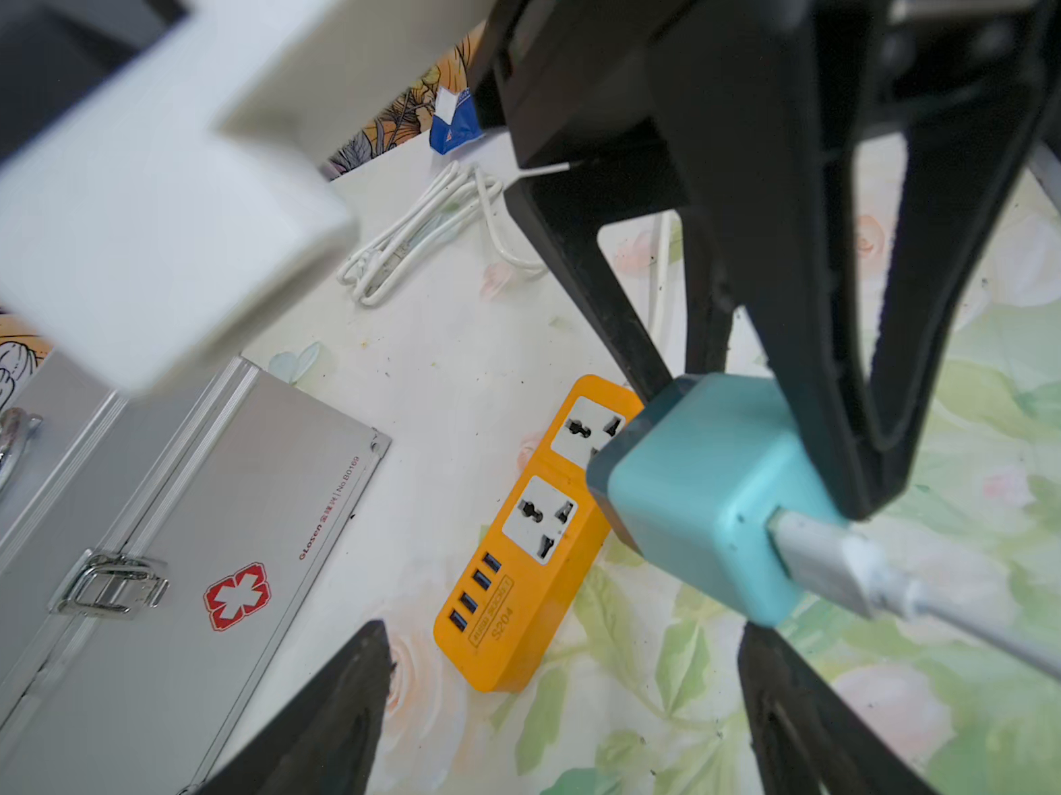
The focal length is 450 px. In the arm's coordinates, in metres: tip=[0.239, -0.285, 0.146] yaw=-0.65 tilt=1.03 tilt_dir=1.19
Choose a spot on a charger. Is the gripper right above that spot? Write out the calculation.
Charger: pixel (693, 490)
Going straight down, the gripper lands at: (698, 653)
Offset right in the image: about 0.030 m
Offset up in the image: about 0.024 m
Image right, in the arm's axes = (cos(yaw), sin(yaw)) = (cos(-0.65), sin(-0.65)) = (0.796, -0.605)
Image up, in the arm's axes = (-sin(yaw), cos(yaw)) = (0.605, 0.796)
Move = offset right * image right + offset up * image up = 0.030 * (0.796, -0.605) + 0.024 * (0.605, 0.796) = (0.038, 0.001) m
New position = tip + move = (0.239, -0.285) + (0.038, 0.001) = (0.277, -0.284) m
Length of the move = sqrt(0.038^2 + 0.001^2) = 0.038 m
Lined up (within 0.02 m)? 0.038 >= 0.02, so no
